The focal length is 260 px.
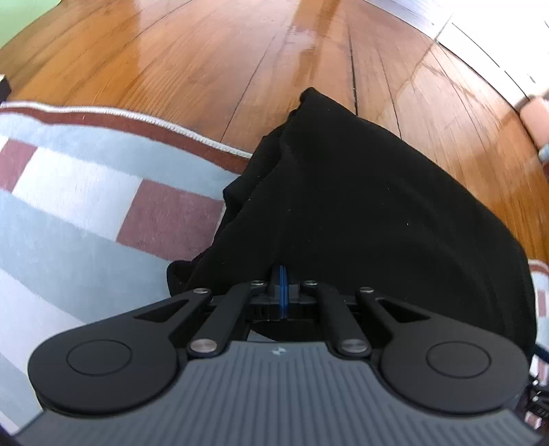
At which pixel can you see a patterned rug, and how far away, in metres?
(86,206), 0.178 metres

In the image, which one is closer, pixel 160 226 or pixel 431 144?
pixel 160 226

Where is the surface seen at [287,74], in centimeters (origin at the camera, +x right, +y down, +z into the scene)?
(1.7, -20.8, 33.5)

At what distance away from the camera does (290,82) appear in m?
0.327

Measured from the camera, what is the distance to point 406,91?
42.9cm

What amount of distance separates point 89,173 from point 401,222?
0.285m

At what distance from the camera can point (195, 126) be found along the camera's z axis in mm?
251

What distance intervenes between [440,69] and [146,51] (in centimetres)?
86.4

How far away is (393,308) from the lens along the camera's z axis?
0.081m

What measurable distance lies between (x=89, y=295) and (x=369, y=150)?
0.882ft

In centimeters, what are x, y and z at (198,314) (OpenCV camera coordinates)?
(-2.8, 3.4, 8.5)

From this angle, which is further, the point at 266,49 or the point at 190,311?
the point at 266,49

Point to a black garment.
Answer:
[343, 206]

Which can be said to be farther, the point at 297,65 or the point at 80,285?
the point at 297,65

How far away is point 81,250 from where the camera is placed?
0.535ft

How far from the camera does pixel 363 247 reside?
0.616 feet

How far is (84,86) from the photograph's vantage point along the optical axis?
0.238 m

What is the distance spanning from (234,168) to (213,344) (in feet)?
0.607

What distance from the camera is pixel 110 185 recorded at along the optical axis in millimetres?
192
